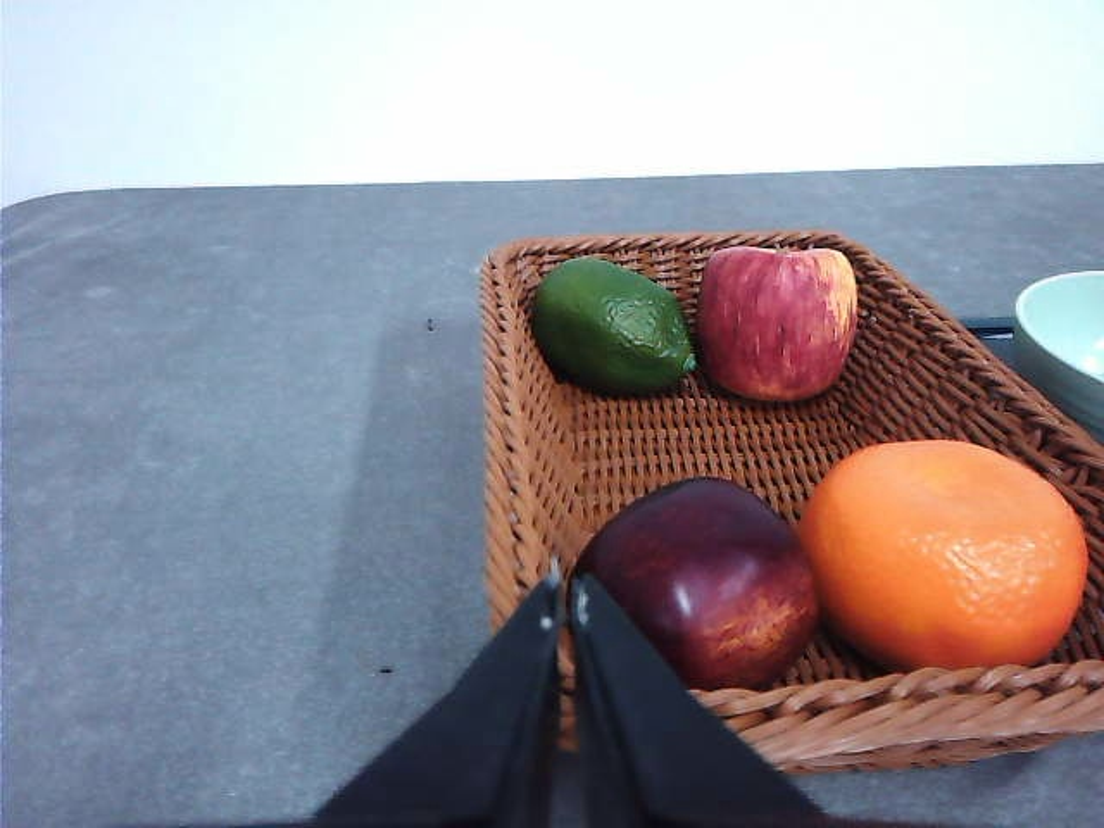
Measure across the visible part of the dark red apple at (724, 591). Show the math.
Physical size ≈ 5.8 cm
Edges: (636, 500), (792, 661)
Apparent size = √((792 − 636)² + (661 − 500)²) = 224 px
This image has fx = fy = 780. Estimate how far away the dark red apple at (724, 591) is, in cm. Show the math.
Distance = focal length × physical size ÷ apparent size = 780 × 5.8 ÷ 224 = 20.2 cm
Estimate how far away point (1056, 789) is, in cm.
22.0
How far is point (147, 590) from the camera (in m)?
0.283
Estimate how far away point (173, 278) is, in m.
0.515
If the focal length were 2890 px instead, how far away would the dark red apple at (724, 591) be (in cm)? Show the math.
Distance = focal length × physical size ÷ apparent size = 2890 × 5.8 ÷ 224 = 74.8 cm
